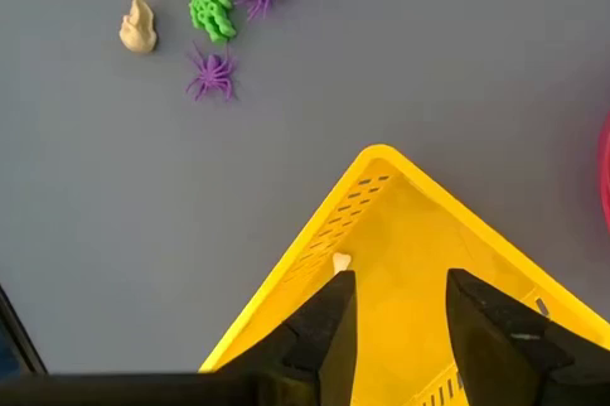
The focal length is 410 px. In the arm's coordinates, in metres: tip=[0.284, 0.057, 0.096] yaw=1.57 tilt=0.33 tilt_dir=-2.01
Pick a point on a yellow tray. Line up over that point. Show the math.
Yellow tray: at (390, 220)
Where the gripper would land: (441, 221)
Error right in the image ≈ -0.026 m
Error up in the image ≈ -0.001 m
Image right, in the arm's axes = (cos(yaw), sin(yaw)) = (cos(1.57), sin(1.57)) = (0.001, 1.000)
Image up, in the arm's axes = (-sin(yaw), cos(yaw)) = (-1.000, 0.001)
Move = error right · image right + error up · image up = -0.026 · (0.001, 1.000) + (-0.001) · (-1.000, 0.001) = (0.001, -0.026) m
New position = tip + move = (0.284, 0.057) + (0.001, -0.026) = (0.285, 0.031) m
Length of the move = √(0.001² + (-0.026)²) = 0.026 m
Lined up before moving (within 0.02 m)? 0.026 ≥ 0.02, so no
